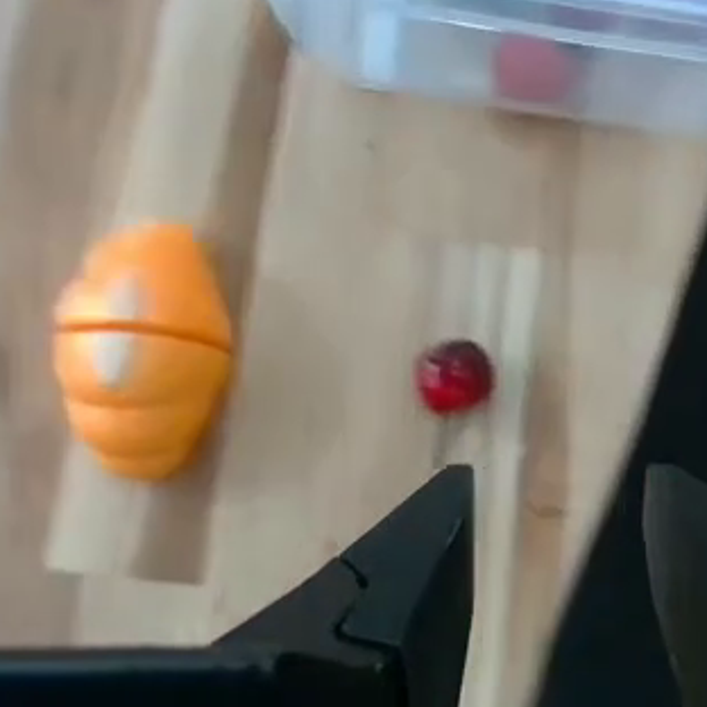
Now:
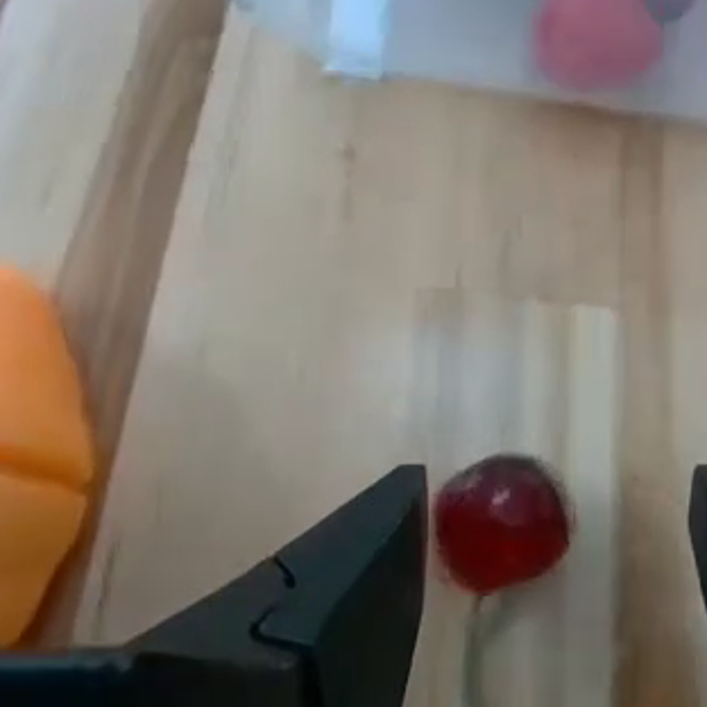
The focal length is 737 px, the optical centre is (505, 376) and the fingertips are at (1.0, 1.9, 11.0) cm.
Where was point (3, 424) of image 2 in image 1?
[194, 319]
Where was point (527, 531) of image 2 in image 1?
[470, 381]
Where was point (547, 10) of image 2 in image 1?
[497, 53]
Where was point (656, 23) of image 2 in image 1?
[572, 61]
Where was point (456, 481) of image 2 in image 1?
[429, 352]
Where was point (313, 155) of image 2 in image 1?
[350, 146]
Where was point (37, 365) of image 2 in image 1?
[203, 286]
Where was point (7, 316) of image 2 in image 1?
[187, 259]
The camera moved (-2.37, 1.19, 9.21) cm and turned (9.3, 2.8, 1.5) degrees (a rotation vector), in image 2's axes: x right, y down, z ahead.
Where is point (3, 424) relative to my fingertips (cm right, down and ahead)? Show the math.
Match in image 1: (194, 319)
Lens distortion: small
Corrected for the turn = (194, 319) rotated by (-9.3, -2.8, -1.5) degrees = (150, 448)
Shift in x = 150 − 3 = 147 px
Pixels from centre = 150 − 505 = -355 px
Depth = (focal length × move right − pixels from centre × move ahead) ÷ shift = (737 × (-2.37) − (-355) × 9.21) ÷ 147 = (-1746.69 − (-3269.55)) ÷ 147 = 1522.86 ÷ 147 = 10.4 cm
Right of the camera = (x − centre x) × depth ÷ focal length = (3 − 505) × 10.4 ÷ 737 = -7.1 cm
Down from the camera = (y − centre y) × depth ÷ focal length = (424 − 376) × 10.4 ÷ 737 = 0.7 cm
Offset = (right, down, depth) − fingertips = (-7.1, 0.7, 10.4) − (1.0, 1.9, 11.0) = (-8.1, -1.2, -0.6) cm
Between the fingers? no
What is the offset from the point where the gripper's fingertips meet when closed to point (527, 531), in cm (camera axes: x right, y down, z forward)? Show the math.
Match in image 1: (470, 381)
Lens distortion: small
Corrected for the turn = (470, 381) rotated by (-9.3, -2.8, -1.5) degrees = (435, 503)
Shift in x = 435 − 527 = -92 px
Pixels from centre = 435 − 505 = -70 px
Depth = (focal length × move right − pixels from centre × move ahead) ÷ shift = (737 × (-2.37) − (-70) × 9.21) ÷ (-92) = (-1746.69 − (-644.7)) ÷ (-92) = -1101.99 ÷ (-92) = 12.0 cm
Right of the camera = (x − centre x) × depth ÷ focal length = (527 − 505) × 12.0 ÷ 737 = 0.4 cm
Down from the camera = (y − centre y) × depth ÷ focal length = (531 − 376) × 12.0 ÷ 737 = 2.5 cm
Offset = (right, down, depth) − fingertips = (0.4, 2.5, 12.0) − (1.0, 1.9, 11.0) = (-0.6, 0.6, 1.0) cm
Between the fingers? maybe
